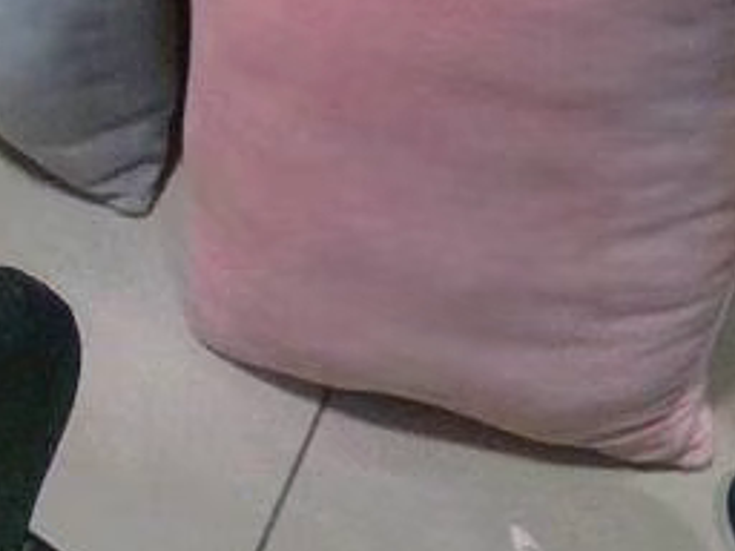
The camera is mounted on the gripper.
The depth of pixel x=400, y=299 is 49.7 centimetres.
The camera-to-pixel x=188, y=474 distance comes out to 58.6 centimetres.
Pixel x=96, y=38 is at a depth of 53.8 centimetres.
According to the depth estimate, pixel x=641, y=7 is 36.4 centimetres from the camera.
